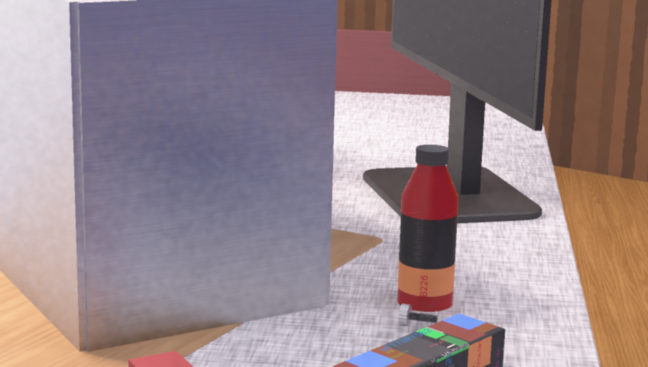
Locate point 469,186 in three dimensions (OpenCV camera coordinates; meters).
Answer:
(0.175, 0.003, 1.495)

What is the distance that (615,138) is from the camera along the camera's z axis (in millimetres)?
4687

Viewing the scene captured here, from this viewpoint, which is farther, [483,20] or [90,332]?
[483,20]

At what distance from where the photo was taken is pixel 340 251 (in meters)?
1.306

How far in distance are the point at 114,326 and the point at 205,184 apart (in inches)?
5.56

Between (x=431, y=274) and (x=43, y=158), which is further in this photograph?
(x=431, y=274)

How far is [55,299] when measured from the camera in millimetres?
1078

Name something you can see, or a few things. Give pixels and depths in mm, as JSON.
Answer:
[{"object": "bolt", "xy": [413, 316], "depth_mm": 1104}, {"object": "monitor", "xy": [484, 68], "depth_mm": 1373}]

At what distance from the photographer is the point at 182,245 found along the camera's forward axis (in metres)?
1.058

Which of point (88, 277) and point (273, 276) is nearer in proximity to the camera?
point (88, 277)

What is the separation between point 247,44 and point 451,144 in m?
0.528

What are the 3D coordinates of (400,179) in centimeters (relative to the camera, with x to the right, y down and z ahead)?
(9.5, -0.5, 155.7)

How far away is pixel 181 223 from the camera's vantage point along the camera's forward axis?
1.053 m

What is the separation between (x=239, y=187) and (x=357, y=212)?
1.290ft

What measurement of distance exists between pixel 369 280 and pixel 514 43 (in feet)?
0.951

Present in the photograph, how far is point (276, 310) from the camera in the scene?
112.4 cm

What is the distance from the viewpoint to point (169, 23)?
1.003 meters

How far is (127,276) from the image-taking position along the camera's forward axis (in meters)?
1.039
